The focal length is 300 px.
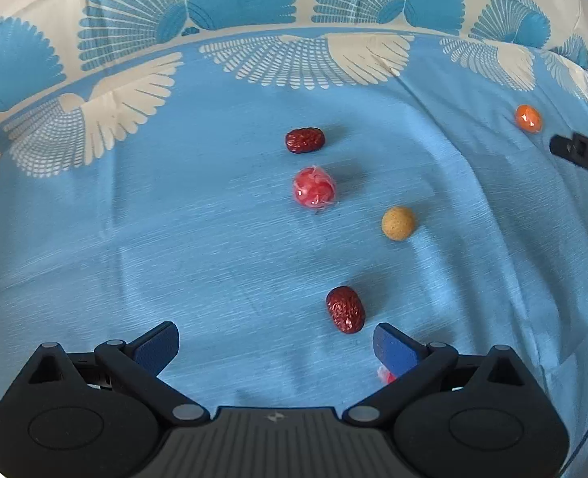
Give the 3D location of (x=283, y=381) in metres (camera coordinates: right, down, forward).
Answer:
(-0.006, 0.091, 0.176)

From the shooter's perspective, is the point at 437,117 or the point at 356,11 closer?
the point at 437,117

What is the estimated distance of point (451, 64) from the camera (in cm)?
31.6

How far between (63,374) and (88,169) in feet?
0.824

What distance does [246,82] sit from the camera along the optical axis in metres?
0.282

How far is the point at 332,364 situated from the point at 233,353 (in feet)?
0.215

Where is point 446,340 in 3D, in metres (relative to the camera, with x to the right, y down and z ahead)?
(0.110, 0.071, 0.185)

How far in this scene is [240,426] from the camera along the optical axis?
0.175ft

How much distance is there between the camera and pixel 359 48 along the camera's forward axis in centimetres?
31.3

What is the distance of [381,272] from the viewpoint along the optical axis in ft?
0.676

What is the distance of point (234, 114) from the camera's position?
264 mm

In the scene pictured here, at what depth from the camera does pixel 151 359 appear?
100 millimetres

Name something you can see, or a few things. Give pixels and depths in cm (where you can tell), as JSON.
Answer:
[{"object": "blue cloth", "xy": [166, 246], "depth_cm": 21.3}, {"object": "orange fruit", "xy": [529, 119]}, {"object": "wrapped red fruit", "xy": [313, 187], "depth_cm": 20.6}, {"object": "dark red date", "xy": [345, 310], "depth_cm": 18.2}, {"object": "tan round fruit", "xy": [397, 222], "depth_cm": 20.6}]

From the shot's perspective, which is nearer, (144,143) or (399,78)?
(144,143)

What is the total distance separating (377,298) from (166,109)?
266 mm

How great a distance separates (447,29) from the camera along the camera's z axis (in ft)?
1.165

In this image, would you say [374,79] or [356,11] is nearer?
[374,79]

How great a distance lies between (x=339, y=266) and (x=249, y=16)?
0.317m
